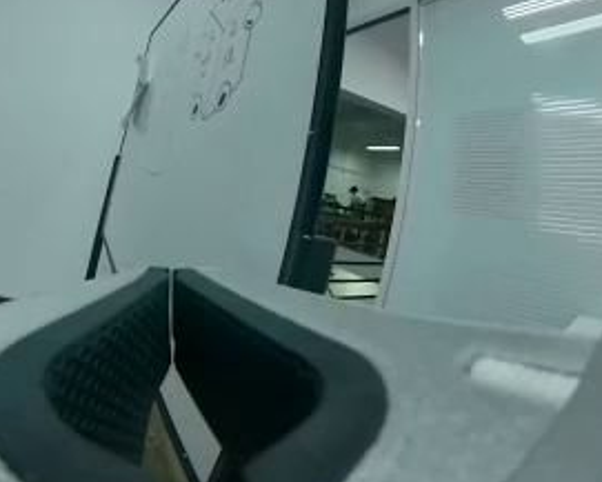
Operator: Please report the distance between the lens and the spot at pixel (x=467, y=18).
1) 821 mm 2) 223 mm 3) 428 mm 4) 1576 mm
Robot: 4
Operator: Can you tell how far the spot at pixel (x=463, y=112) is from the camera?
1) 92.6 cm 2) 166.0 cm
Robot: 2
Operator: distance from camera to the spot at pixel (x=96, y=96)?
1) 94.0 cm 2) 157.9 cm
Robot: 2
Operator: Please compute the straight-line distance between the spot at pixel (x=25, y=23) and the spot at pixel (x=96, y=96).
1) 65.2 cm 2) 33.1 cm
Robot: 1
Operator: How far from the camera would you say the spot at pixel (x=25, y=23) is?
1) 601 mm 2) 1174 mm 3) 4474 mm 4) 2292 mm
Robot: 2
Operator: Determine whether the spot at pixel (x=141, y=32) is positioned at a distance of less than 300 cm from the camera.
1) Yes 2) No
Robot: 1
